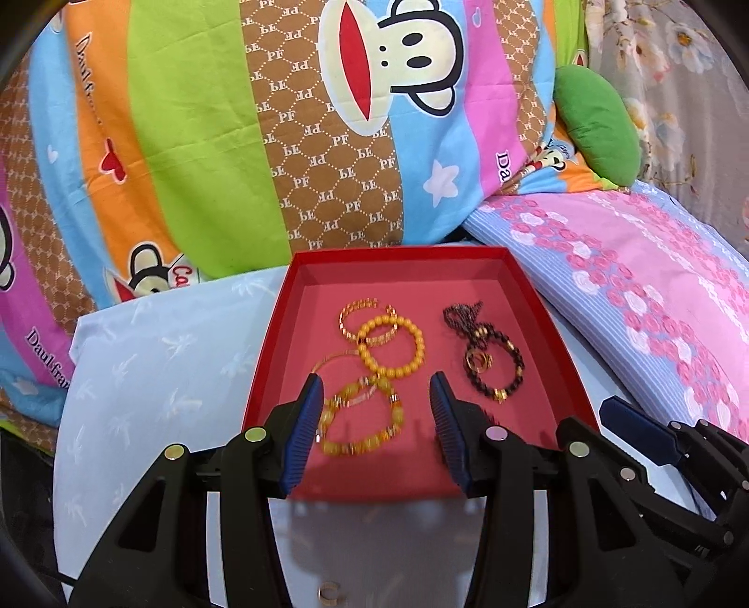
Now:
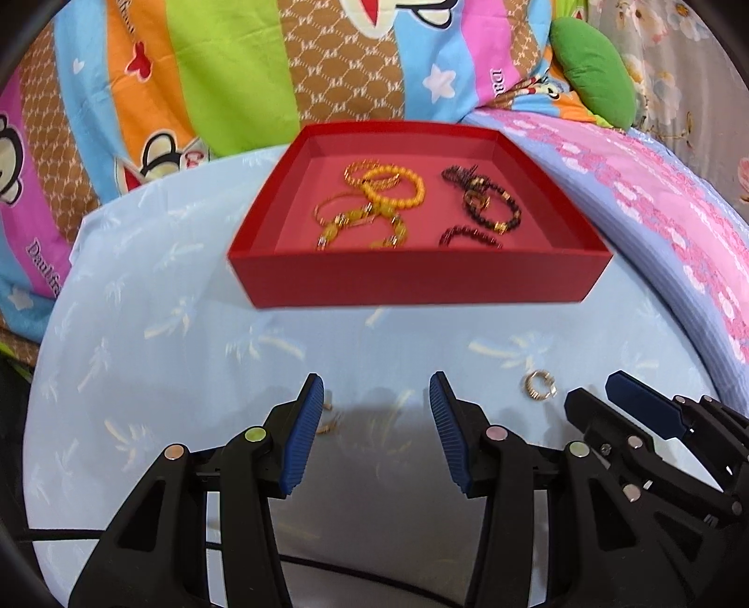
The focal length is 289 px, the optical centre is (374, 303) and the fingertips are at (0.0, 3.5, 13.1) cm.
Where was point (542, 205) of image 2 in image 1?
[547, 359]
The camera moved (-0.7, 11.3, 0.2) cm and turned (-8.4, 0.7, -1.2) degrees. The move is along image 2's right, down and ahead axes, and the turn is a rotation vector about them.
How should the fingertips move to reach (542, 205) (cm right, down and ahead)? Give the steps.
Same point in image 1: (547, 359)
Lens distortion: too large to triangulate
Estimated depth ≈ 22.7 cm
Right of the camera ≈ 15.8 cm
Down from the camera ≈ -9.3 cm
From the fingertips = (right, down, depth) - fingertips = (15.8, -9.3, 22.7) - (0.0, 3.5, 13.1) = (15.8, -12.8, 9.6) cm
If I closed now, would that point be between the fingertips? no
